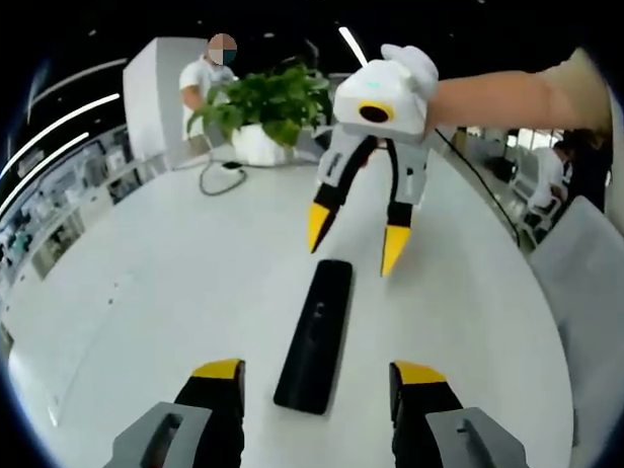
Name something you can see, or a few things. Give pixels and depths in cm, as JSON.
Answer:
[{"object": "remote", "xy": [315, 333], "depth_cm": 15.9}]

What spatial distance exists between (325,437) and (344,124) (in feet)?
0.800

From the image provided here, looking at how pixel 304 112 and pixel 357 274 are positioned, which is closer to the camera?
pixel 357 274

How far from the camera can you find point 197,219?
1.198ft

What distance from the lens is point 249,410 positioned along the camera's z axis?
0.114 m

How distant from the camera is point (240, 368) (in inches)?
3.58

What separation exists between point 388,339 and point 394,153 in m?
0.167

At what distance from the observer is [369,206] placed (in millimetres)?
350

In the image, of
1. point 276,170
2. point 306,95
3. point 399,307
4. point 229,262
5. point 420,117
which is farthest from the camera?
point 276,170

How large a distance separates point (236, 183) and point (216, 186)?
5.8 centimetres

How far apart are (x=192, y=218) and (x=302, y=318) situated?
31.5cm

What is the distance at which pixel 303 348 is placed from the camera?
147 millimetres

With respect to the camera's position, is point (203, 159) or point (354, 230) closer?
point (354, 230)

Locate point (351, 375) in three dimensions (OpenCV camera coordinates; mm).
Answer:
(29, 107, 136)

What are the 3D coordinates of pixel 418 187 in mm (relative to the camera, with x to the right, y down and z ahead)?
(95, -43, 174)

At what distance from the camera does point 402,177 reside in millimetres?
177

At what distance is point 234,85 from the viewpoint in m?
0.449

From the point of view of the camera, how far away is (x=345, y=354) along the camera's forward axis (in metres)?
0.152
